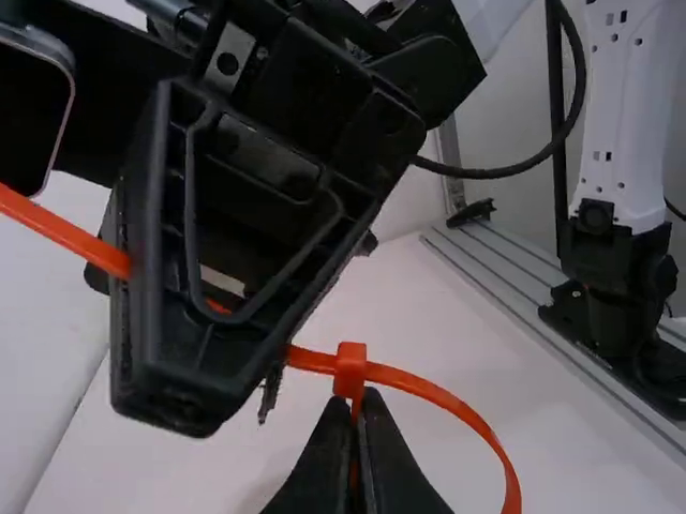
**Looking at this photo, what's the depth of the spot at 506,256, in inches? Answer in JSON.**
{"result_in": 27.5}

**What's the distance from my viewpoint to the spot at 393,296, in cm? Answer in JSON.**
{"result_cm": 73.3}

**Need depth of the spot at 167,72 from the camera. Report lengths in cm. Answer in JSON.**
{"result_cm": 12.8}

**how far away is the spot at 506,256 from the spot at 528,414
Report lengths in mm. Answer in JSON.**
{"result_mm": 315}

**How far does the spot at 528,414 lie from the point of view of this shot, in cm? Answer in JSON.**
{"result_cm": 44.4}

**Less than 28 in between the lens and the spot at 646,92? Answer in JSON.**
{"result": true}

